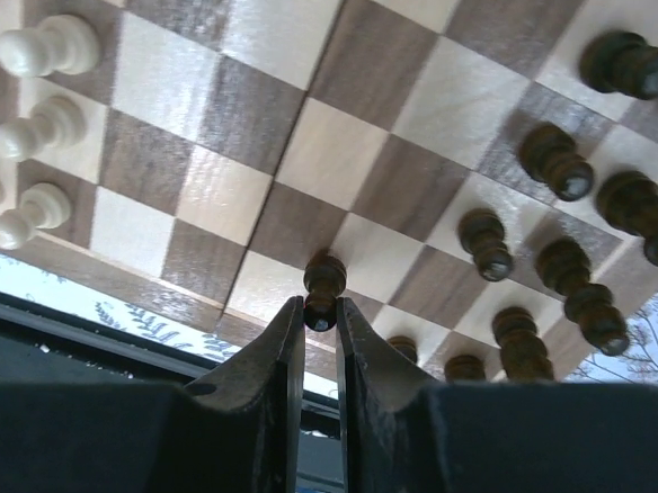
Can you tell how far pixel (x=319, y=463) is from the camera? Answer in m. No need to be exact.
About 0.27 m.

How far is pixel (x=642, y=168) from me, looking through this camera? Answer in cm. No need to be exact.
About 14 cm.

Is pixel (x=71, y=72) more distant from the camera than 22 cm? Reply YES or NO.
NO.

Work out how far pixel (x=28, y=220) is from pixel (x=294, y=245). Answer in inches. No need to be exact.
About 4 in.

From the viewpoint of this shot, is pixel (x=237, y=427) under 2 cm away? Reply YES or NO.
NO.

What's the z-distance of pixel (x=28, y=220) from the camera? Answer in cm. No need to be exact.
About 15 cm.

